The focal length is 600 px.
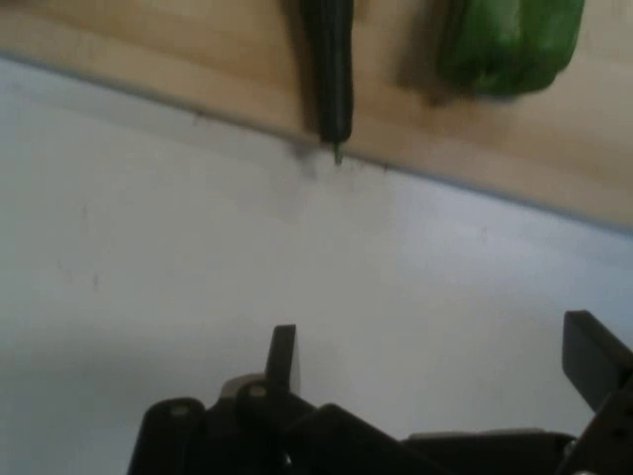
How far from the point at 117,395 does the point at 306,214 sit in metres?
0.15

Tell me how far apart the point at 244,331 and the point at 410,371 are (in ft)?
0.34

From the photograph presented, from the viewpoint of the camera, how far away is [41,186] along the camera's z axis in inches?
13.43

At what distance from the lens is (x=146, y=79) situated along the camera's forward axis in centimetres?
34.2

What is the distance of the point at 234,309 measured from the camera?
35.1 cm

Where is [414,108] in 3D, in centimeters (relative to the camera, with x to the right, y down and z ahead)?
(5.7, -7.5, 35.2)

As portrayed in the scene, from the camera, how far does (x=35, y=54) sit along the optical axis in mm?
337

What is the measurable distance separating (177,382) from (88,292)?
0.234 ft

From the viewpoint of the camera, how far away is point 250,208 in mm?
353

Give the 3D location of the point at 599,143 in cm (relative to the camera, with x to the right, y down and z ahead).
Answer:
(16.8, -5.6, 36.0)

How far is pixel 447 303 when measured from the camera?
14.33 inches

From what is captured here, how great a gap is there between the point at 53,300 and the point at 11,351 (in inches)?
1.39

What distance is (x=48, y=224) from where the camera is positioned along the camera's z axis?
34.1 centimetres

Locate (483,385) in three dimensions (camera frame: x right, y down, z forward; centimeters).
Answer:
(10.1, 8.9, 36.5)

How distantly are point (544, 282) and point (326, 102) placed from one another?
0.17 meters

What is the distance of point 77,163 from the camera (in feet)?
1.13

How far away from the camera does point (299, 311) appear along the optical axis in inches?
13.97

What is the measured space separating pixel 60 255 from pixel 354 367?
18.0cm
